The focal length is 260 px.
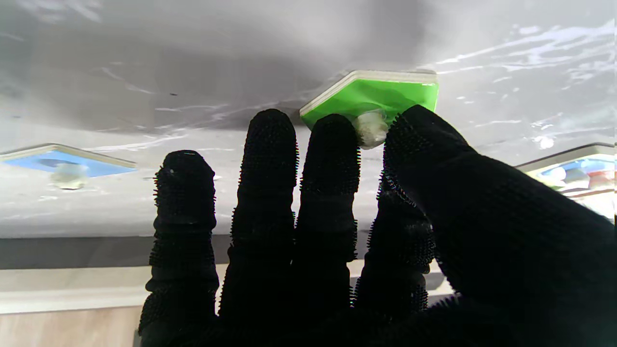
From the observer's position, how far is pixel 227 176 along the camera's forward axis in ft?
0.538

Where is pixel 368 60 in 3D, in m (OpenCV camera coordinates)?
(0.017, -0.031, 0.071)

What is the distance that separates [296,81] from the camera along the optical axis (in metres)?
0.078

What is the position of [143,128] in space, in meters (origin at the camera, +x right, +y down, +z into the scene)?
(-0.060, -0.018, 0.099)

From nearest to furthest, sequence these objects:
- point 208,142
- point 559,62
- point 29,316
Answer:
point 559,62 → point 208,142 → point 29,316

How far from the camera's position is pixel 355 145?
0.100m

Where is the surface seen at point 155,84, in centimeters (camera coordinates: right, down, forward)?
(-4.2, -2.6, 7.5)

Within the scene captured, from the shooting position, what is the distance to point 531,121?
0.114m

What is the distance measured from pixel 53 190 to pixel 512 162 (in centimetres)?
29.9

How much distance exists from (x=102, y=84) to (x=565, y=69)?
13.7 centimetres

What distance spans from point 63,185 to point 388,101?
14.1 centimetres

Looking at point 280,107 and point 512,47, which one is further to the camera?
point 280,107

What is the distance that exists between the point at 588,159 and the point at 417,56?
0.168 m

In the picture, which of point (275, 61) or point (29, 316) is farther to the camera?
point (29, 316)

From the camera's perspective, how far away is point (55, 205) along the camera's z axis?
0.206 m

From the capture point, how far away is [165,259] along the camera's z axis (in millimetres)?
101

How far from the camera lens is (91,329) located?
404 mm

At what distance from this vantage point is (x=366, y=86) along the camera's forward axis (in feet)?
0.269

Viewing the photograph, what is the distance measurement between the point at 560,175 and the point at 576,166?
1.7cm

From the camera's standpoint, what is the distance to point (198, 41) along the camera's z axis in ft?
0.201

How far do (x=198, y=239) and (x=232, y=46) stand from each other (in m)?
0.076

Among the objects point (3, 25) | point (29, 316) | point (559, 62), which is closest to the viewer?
point (3, 25)
